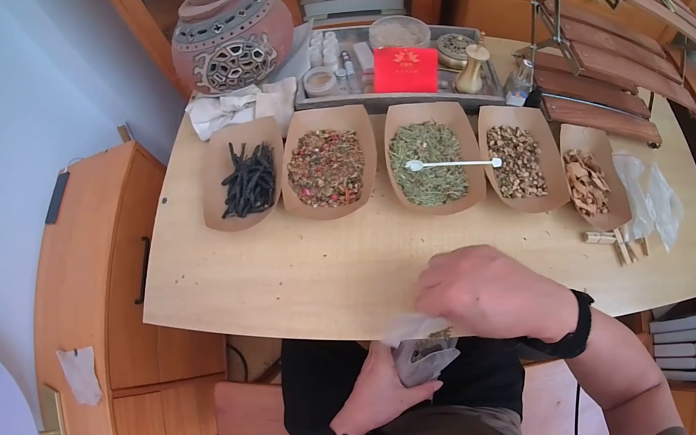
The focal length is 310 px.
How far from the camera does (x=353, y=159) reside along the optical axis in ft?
1.349

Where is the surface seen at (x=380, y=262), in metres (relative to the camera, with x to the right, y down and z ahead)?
(0.039, 0.054, 0.376)

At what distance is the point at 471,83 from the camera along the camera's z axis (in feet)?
1.364

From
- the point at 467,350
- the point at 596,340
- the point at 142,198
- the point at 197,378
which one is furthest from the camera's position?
the point at 197,378

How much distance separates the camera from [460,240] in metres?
0.379

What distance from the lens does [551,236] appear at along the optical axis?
0.360m

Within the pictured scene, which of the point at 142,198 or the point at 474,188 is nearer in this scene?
the point at 474,188

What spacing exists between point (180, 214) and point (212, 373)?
2.360 ft

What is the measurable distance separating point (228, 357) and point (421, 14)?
1254mm

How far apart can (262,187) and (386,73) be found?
0.241m

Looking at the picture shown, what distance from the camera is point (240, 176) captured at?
1.337 ft

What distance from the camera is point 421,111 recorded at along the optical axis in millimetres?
427

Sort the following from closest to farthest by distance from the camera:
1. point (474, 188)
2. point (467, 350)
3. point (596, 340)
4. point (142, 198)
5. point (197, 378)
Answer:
1. point (596, 340)
2. point (474, 188)
3. point (467, 350)
4. point (142, 198)
5. point (197, 378)

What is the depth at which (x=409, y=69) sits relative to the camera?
1.377 feet

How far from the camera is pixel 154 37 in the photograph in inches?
24.02

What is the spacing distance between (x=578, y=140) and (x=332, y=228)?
1.336 feet

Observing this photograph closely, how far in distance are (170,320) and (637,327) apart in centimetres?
123.9

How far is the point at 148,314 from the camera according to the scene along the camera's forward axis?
38.8 cm

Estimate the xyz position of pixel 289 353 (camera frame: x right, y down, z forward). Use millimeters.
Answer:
(-125, 280, 602)

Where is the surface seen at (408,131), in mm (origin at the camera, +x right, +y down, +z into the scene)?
(82, -120, 416)

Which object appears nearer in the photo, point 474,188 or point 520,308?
point 520,308

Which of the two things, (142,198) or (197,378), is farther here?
(197,378)

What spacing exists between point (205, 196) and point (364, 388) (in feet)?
1.099
